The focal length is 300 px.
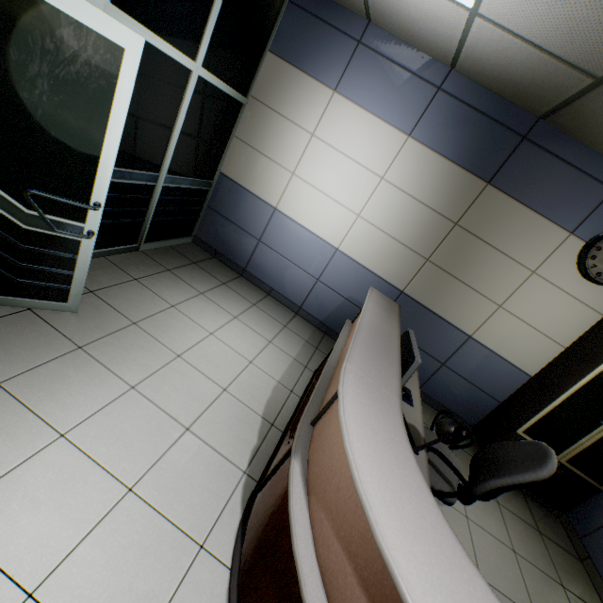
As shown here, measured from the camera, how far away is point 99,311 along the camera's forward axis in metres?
2.58

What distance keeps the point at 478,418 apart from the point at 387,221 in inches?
114

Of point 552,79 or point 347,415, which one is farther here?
point 552,79

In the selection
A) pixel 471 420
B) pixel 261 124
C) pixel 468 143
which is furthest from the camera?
pixel 471 420

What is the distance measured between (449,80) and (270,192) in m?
2.29

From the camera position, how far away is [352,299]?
4.10 meters

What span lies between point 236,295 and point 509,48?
11.4ft

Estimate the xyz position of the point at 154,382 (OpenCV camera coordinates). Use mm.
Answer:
(-1119, 615, 2303)

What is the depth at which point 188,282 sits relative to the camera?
3641 mm

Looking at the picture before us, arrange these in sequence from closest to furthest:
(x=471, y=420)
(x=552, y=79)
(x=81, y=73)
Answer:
1. (x=81, y=73)
2. (x=552, y=79)
3. (x=471, y=420)

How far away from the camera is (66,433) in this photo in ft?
5.70

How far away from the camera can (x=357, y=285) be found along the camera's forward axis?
4.02 meters

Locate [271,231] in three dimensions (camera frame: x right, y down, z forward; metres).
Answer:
(-0.41, -0.97, 4.16)

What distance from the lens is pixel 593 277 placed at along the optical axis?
3186 millimetres

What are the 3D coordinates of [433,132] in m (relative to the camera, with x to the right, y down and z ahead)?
(1.44, -1.84, 3.29)

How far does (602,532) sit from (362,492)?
4103 mm

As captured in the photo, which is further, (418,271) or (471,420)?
(471,420)

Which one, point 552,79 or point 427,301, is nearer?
point 552,79

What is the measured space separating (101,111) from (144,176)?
1383 mm

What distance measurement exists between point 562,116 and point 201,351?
3917 mm

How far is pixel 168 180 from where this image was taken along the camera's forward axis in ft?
11.1

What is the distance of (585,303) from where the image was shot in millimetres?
3328

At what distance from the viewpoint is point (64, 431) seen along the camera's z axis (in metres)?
1.74
